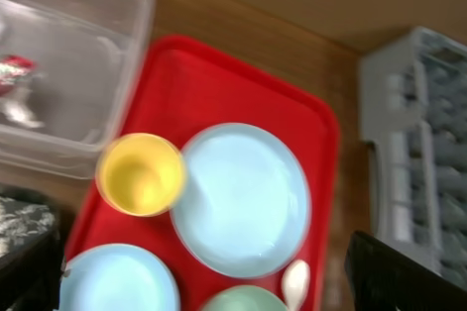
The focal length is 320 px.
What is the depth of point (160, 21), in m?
0.446
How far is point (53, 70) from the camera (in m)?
0.373
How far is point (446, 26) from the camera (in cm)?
47.9
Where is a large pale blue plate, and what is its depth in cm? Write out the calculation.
Pixel: (241, 212)
Edges: (230, 275), (256, 127)
Size in the image = √((256 − 230)² + (275 − 127)²) = 150 px
Actual size ≈ 18.5 cm
Distance = focal length × actual size ÷ size in the image = 320 × 18.5 ÷ 150 = 39.5 cm
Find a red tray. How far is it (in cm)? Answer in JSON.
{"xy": [201, 89], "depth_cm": 43.5}
